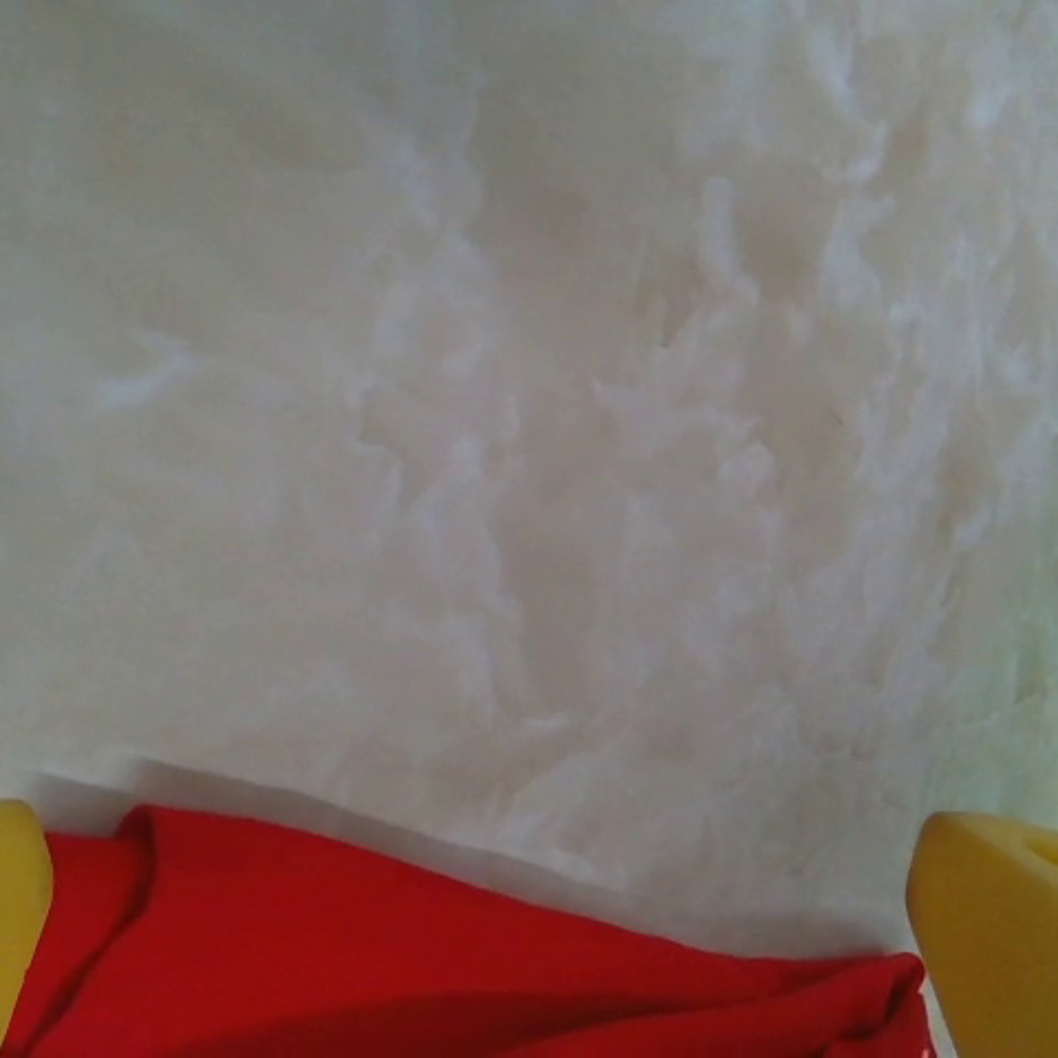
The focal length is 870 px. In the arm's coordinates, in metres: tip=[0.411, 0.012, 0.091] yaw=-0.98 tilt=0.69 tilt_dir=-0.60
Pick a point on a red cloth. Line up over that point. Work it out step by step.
Red cloth: pixel (203, 935)
Spot straight below the gripper: (217, 656)
Gap right in the image ≈ -0.008 m
Gap up in the image ≈ -0.050 m
Image right, in the arm's axes = (cos(yaw), sin(yaw)) = (cos(-0.98), sin(-0.98)) = (0.557, -0.830)
Image up, in the arm's axes = (-sin(yaw), cos(yaw)) = (0.830, 0.557)
Move = gap right × image right + gap up × image up = -0.008 × (0.557, -0.830) + (-0.050) × (0.830, 0.557) = (-0.046, -0.021) m
Target = tip + move = (0.411, 0.012) + (-0.046, -0.021) = (0.365, -0.009) m
Distance to move = √((-0.046)² + (-0.021)²) = 0.051 m
Lined up before the move (within 0.02 m)? 0.051 ≥ 0.02, so no
